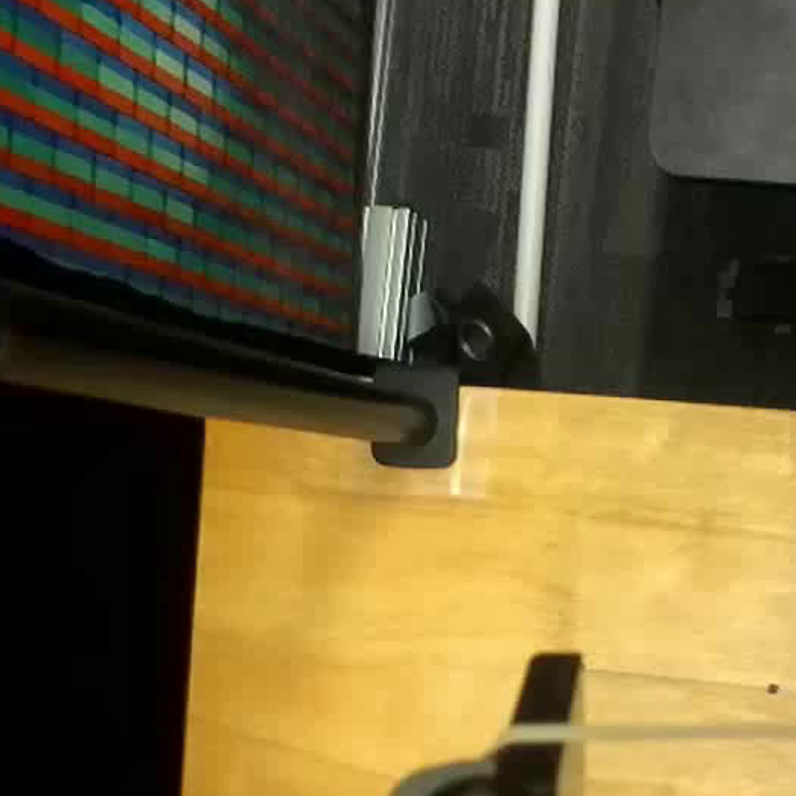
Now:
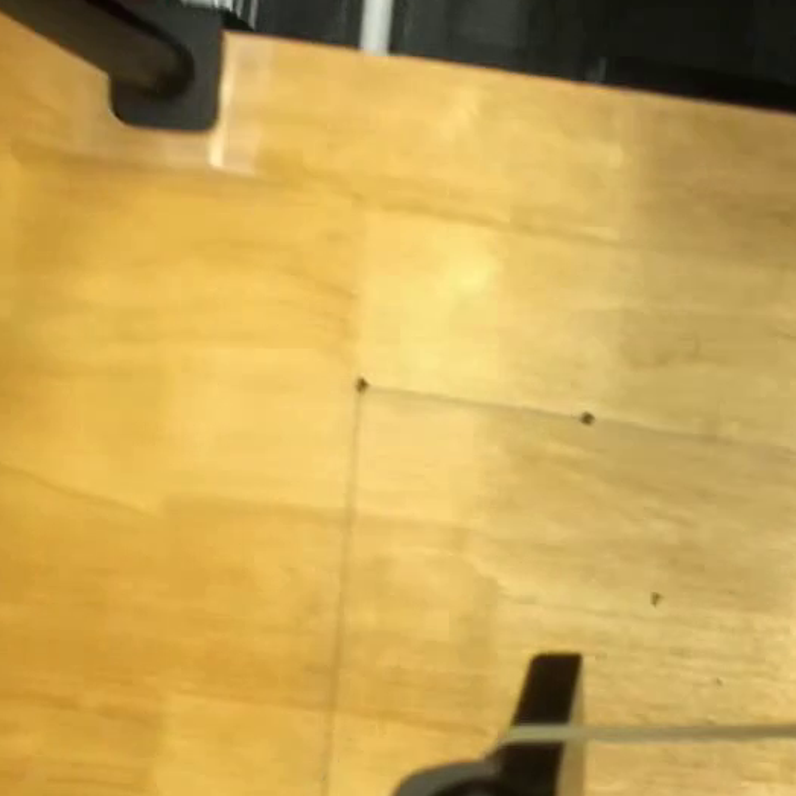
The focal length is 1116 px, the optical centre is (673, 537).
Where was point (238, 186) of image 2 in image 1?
[472, 509]
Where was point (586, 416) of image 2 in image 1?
[772, 687]
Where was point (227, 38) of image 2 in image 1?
[462, 392]
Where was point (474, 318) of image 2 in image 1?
[671, 607]
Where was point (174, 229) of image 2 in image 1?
[422, 546]
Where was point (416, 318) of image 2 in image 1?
[622, 609]
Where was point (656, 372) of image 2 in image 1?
out of view
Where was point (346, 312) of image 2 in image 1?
[564, 607]
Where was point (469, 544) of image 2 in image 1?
out of view
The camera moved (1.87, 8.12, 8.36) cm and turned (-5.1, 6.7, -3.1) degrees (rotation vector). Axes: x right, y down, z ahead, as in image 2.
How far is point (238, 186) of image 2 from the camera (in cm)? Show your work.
In image 1: (472, 509)
Lens distortion: small
Without the rotation = (472, 509) rotated by (5.1, -6.7, 3.1) degrees = (336, 392)
Disparity in y = 392 − 186 = 206 px
Pixels from centre = 392 − 537 = -145 px
Depth = (focal length × move down − pixels from centre × move ahead) ÷ disparity = (1116 × 8.12 − (-145) × 8.36) ÷ 206 = (9061.92 − (-1212.2)) ÷ 206 = 10274.12 ÷ 206 = 49.9 cm
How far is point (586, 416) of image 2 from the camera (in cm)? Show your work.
In image 1: (772, 687)
Lens distortion: small
Without the rotation = (772, 687) rotated by (5.1, -6.7, 3.1) degrees = (635, 588)
Disparity in y = 588 − 416 = 172 px
Pixels from centre = 588 − 537 = 51 px
Depth = (focal length × move down − pixels from centre × move ahead) ÷ disparity = (1116 × 8.12 − 51 × 8.36) ÷ 172 = (9061.92 − 426.36) ÷ 172 = 8635.56 ÷ 172 = 50.2 cm
